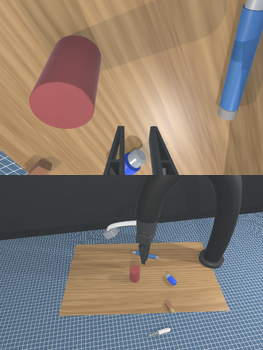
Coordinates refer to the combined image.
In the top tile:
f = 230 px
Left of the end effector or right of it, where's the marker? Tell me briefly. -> Relative to the end effector, the marker falls on the right.
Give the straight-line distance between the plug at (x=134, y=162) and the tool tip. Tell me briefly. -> The separation between the fingertips and the plug at (x=134, y=162) measures 9.6 centimetres.
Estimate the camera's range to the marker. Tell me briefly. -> In this image, the depth of the marker is roughly 14.7 centimetres.
